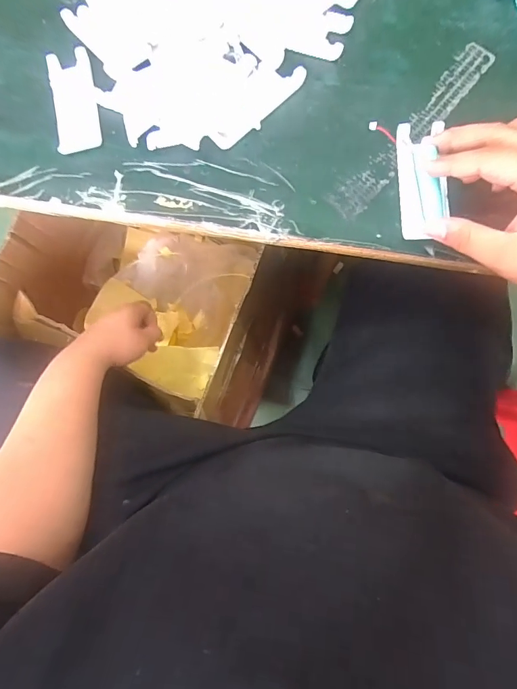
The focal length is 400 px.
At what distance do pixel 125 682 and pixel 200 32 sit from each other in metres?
0.488

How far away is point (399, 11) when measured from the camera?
38.9cm

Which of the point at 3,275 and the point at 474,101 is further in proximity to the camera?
the point at 3,275

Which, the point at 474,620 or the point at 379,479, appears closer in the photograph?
the point at 474,620

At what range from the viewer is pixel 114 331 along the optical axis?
19.64 inches

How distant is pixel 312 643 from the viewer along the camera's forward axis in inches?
8.26

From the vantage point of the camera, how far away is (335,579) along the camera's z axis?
24.4cm

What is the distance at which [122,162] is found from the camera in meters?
0.385

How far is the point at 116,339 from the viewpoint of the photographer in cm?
49.2

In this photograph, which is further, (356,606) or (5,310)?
(5,310)

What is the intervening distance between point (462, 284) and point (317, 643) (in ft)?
1.311

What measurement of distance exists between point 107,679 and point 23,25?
542 millimetres

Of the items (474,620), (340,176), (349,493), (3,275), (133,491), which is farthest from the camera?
(3,275)

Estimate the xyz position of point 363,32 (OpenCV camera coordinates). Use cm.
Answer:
(9.9, -29.5, 38.2)

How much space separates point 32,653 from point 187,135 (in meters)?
0.384

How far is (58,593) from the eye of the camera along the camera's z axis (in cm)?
23.3

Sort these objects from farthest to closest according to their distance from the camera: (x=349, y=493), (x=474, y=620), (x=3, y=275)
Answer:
(x=3, y=275) > (x=349, y=493) > (x=474, y=620)

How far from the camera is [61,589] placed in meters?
0.236

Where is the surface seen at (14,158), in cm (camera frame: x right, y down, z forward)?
(-23.4, -17.8, 38.9)

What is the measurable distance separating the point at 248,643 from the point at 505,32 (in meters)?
0.524

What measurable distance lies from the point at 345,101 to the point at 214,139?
0.416 ft

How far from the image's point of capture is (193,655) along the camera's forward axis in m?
0.202

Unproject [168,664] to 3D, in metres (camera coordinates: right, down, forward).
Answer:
(-0.044, 0.157, 0.198)
